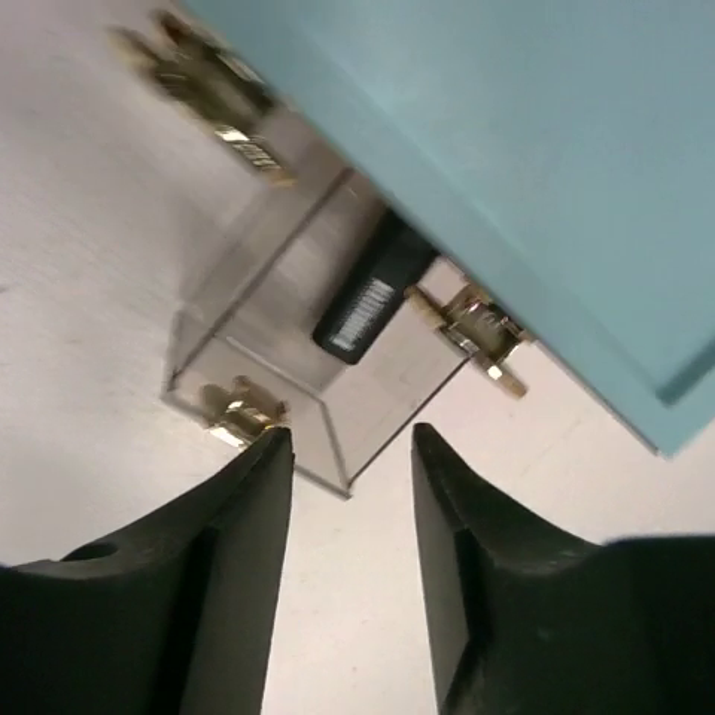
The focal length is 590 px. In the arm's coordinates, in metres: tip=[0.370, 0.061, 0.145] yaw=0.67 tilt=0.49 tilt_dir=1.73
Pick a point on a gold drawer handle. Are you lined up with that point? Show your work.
Gold drawer handle: at (188, 67)
Where the gripper would land: (290, 290)
Offset right in the image ≈ -0.028 m
Offset up in the image ≈ 0.085 m
Image right, in the arm's axes = (cos(yaw), sin(yaw)) = (cos(0.67), sin(0.67)) = (0.784, 0.621)
Image up, in the arm's axes = (-sin(yaw), cos(yaw)) = (-0.621, 0.784)
Move = offset right · image right + offset up · image up = -0.028 · (0.784, 0.621) + 0.085 · (-0.621, 0.784) = (-0.075, 0.049) m
Target = tip + move = (0.370, 0.061) + (-0.075, 0.049) = (0.295, 0.110) m
Length of the move = √((-0.075)² + 0.049²) = 0.090 m
Lined up (within 0.02 m)? 0.090 ≥ 0.02, so no
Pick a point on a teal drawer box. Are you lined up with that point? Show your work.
Teal drawer box: at (629, 164)
Where the gripper would land: (290, 290)
Offset right in the image ≈ 0.044 m
Offset up in the image ≈ 0.068 m
Image right, in the arm's axes = (cos(yaw), sin(yaw)) = (cos(0.67), sin(0.67)) = (0.784, 0.621)
Image up, in the arm's axes = (-sin(yaw), cos(yaw)) = (-0.621, 0.784)
Move = offset right · image right + offset up · image up = 0.044 · (0.784, 0.621) + 0.068 · (-0.621, 0.784) = (-0.008, 0.081) m
Target = tip + move = (0.370, 0.061) + (-0.008, 0.081) = (0.362, 0.142) m
Length of the move = √((-0.008)² + 0.081²) = 0.081 m
Lined up (within 0.02 m)? 0.081 ≥ 0.02, so no
